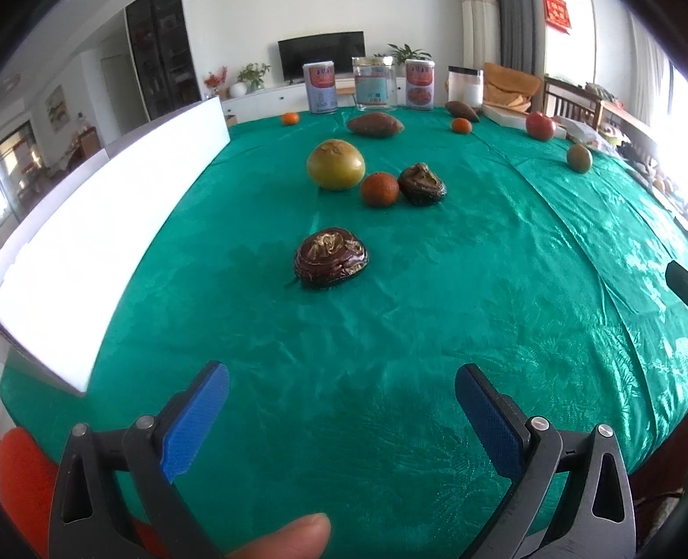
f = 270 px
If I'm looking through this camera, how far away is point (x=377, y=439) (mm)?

around 98 millimeters

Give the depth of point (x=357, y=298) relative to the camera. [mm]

around 151 millimeters

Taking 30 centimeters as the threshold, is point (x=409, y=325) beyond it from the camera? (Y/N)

N

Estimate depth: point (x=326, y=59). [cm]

around 203 centimeters

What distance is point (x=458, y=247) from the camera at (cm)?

around 17 centimeters

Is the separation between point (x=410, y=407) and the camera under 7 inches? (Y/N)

Y

